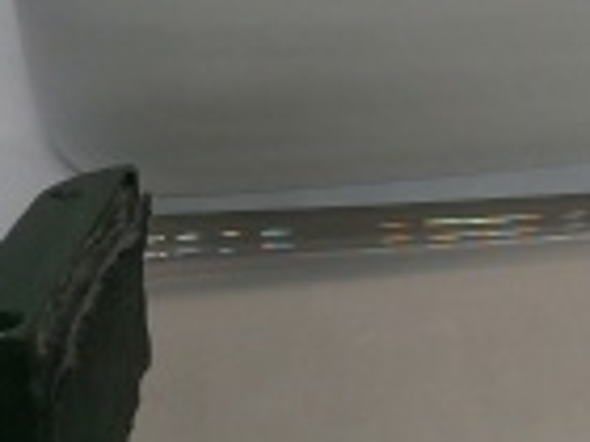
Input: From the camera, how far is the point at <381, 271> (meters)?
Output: I'd say 0.204 m.
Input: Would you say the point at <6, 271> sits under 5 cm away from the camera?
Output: no
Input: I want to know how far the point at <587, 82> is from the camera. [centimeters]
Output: Estimated at 19.8 cm.
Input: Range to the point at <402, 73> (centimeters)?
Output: Close to 18.2 cm.
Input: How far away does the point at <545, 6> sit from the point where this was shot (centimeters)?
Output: 17.3 cm or so.
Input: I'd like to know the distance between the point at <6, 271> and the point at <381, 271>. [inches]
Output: I get 5.3 in.
